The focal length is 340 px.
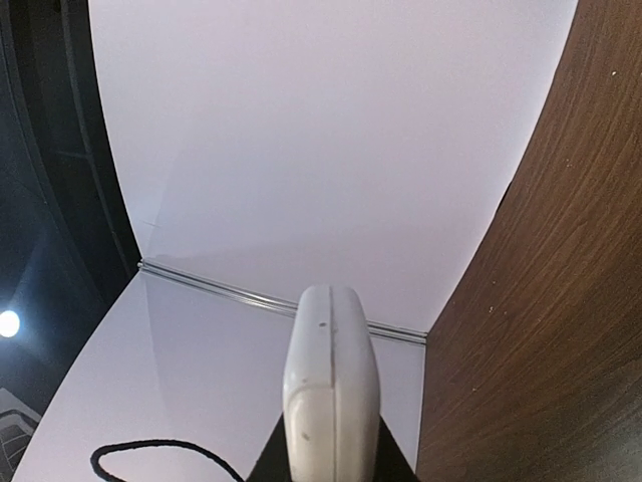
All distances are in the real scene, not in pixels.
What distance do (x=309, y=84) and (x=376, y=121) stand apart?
138 mm

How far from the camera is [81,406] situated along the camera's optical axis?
649 millimetres

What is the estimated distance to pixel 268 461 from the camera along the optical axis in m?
0.063

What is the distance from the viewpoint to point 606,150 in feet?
0.928

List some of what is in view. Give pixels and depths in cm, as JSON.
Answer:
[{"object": "bar", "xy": [231, 292], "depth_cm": 99.0}]

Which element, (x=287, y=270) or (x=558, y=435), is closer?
(x=558, y=435)

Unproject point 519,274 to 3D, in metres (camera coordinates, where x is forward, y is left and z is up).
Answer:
(0.458, -0.293, -0.054)

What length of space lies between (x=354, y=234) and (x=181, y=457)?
2.171 feet

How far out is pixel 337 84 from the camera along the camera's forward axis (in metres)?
0.559

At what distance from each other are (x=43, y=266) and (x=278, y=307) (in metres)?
2.495

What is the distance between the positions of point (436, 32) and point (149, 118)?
2.037ft

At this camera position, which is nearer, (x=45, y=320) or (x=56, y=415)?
(x=56, y=415)

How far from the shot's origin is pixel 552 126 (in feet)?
1.379

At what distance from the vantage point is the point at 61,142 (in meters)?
1.850

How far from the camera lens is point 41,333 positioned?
88.71 inches

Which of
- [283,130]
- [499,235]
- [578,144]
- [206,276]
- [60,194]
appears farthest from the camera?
[60,194]

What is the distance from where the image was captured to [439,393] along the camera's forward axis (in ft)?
2.129

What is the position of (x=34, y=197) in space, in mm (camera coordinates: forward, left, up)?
(1885, 2180, 310)
